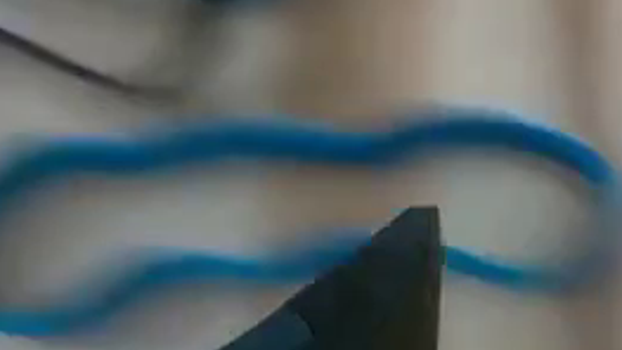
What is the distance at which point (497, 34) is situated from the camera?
192 mm

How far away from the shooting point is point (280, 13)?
0.208 metres

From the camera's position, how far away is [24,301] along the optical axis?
7.70 inches

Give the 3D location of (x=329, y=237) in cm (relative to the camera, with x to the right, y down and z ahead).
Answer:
(0.5, 1.4, 18.4)

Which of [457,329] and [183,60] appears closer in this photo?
[457,329]

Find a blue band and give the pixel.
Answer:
(204, 211)

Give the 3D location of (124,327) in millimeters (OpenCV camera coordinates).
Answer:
(-40, 34, 189)

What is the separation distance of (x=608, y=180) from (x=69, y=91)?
0.138m

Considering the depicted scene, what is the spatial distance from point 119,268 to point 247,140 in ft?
0.134

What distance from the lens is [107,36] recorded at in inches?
8.46

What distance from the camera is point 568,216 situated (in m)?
0.173

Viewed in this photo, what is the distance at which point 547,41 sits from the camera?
188 millimetres

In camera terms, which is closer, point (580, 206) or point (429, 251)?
point (429, 251)

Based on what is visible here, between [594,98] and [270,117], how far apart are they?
81mm

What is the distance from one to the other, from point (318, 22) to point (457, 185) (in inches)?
2.31

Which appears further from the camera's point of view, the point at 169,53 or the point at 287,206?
the point at 169,53

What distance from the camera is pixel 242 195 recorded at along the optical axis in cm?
19.3

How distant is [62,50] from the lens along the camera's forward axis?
216 millimetres
